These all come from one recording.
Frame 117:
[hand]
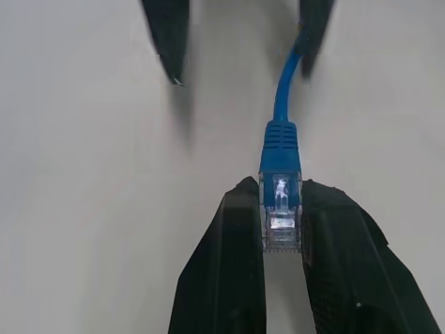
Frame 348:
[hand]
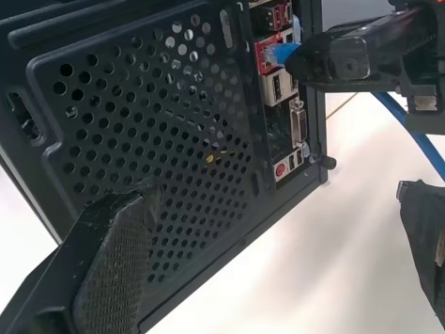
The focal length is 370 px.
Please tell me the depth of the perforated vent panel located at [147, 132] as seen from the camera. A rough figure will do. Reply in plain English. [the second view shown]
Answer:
The perforated vent panel located at [147, 132] lies at roughly 178 mm from the camera.
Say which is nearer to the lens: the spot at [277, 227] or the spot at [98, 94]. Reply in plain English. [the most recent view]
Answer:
Between the spot at [277, 227] and the spot at [98, 94], the one that comes first in depth is the spot at [98, 94].
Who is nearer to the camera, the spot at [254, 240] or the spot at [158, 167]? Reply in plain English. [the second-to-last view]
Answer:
Comparing the spot at [254, 240] and the spot at [158, 167], the smaller distance from the camera belongs to the spot at [254, 240].
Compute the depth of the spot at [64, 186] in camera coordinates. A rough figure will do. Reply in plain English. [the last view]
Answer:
From where the picture was taken, the spot at [64, 186] is about 162 mm away.
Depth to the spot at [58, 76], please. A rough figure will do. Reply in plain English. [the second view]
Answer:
Relative to the camera, the spot at [58, 76] sits at a depth of 144 mm.
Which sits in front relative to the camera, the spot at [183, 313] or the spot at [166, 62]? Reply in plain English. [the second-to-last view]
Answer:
Looking at the spot at [183, 313] and the spot at [166, 62], what sits nearer the lens is the spot at [183, 313].
